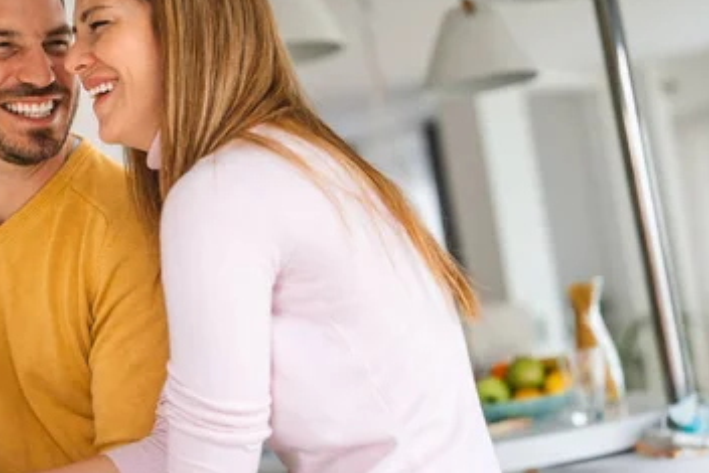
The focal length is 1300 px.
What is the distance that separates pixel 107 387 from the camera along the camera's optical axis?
4.39 ft

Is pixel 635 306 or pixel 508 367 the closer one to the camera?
pixel 508 367

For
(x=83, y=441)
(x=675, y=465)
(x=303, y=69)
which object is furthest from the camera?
(x=303, y=69)

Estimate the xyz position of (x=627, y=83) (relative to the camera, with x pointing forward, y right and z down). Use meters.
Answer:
(2.51, 0.52, -0.29)

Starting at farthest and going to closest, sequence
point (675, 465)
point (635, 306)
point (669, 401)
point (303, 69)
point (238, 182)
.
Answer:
point (635, 306) > point (303, 69) > point (669, 401) > point (675, 465) > point (238, 182)

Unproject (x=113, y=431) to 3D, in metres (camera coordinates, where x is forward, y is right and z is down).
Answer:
(1.32, -0.25, 0.20)

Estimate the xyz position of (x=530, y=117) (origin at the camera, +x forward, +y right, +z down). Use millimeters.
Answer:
(9194, 1226, -829)

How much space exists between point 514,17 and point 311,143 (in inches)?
243

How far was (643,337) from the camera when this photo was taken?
9153 millimetres

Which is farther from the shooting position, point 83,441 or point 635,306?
point 635,306

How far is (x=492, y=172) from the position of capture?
27.1ft

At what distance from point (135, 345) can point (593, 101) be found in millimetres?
8389

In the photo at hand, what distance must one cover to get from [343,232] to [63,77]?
48 cm

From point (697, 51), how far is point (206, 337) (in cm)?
889

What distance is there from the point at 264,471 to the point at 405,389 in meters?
1.71

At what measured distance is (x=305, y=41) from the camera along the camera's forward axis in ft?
10.9

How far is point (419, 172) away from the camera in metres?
10.4

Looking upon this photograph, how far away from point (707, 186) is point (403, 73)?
2.62m

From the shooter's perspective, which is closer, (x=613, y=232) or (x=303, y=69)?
(x=303, y=69)

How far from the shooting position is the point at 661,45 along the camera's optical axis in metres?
9.06

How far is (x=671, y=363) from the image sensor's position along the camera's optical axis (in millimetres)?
2502

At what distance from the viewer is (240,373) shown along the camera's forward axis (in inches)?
43.3

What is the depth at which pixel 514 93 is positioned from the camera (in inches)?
337
